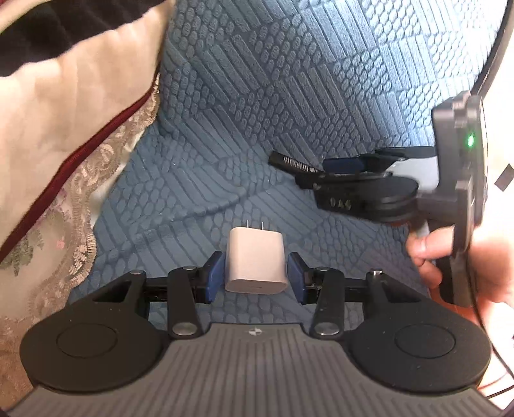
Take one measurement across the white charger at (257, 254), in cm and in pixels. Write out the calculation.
Actual span ≈ 4.2 cm
Endpoints: (255, 293), (259, 229)
Span in pixels = √((259 − 255)² + (293 − 229)²) = 64 px
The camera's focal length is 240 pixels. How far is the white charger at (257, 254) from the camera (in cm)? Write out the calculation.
Distance from the camera = focal length × actual span ÷ span in pixels = 240 × 4.2 ÷ 64 = 15.8 cm
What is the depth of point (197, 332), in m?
0.060
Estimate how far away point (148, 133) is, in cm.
23.4
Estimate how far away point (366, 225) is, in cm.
26.8
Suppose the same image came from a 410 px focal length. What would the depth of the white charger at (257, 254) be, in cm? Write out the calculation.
Distance from the camera = focal length × actual span ÷ span in pixels = 410 × 4.2 ÷ 64 = 26.9 cm
